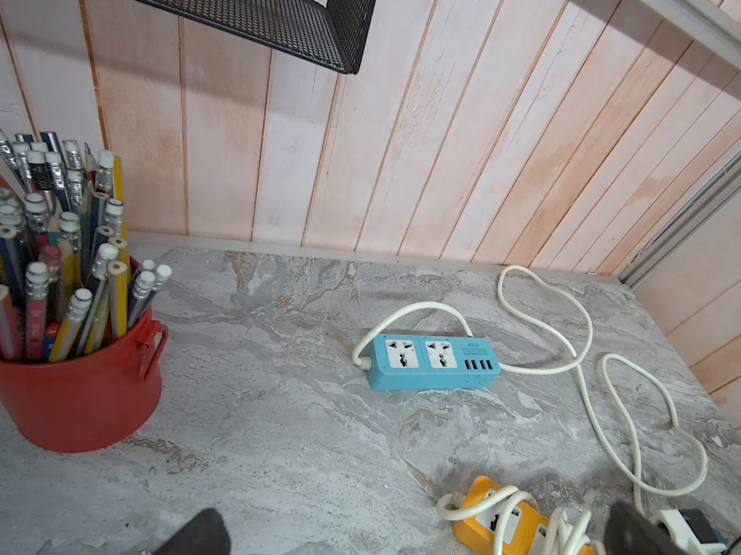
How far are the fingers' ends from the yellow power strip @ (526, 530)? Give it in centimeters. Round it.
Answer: About 28 centimeters.
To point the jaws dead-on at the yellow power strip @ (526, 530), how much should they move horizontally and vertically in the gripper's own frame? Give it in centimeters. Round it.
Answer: Right 9 centimeters and down 22 centimeters.
